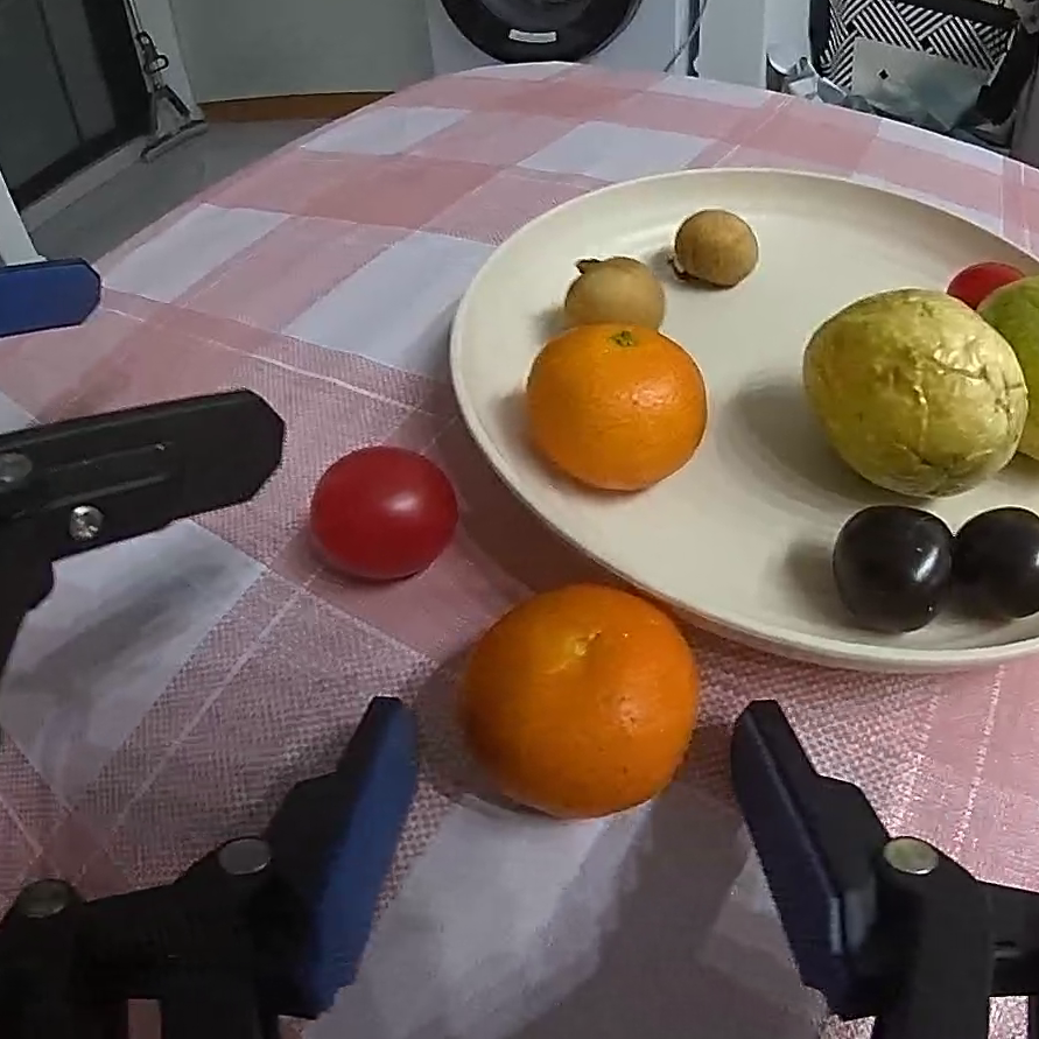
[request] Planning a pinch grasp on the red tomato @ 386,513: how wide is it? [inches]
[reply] roughly 1.3in
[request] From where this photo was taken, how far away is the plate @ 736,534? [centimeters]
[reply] Maybe 15.7cm.
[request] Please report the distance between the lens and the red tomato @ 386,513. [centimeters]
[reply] The camera is 14.3cm from the red tomato @ 386,513.
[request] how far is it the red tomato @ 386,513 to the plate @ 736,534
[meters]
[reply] That's roughly 0.076m.
